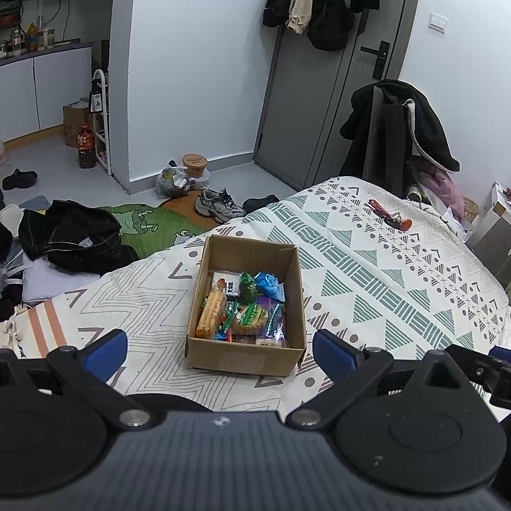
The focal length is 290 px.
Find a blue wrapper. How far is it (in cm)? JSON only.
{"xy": [269, 283], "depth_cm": 46.8}
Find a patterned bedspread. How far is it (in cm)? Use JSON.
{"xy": [381, 283], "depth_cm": 56.1}
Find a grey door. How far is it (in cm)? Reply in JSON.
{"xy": [318, 98], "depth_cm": 133.9}
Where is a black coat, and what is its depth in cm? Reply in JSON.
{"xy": [416, 126], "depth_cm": 77.5}
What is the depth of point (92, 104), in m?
1.31
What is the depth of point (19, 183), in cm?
136.5
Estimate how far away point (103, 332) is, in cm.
41.8
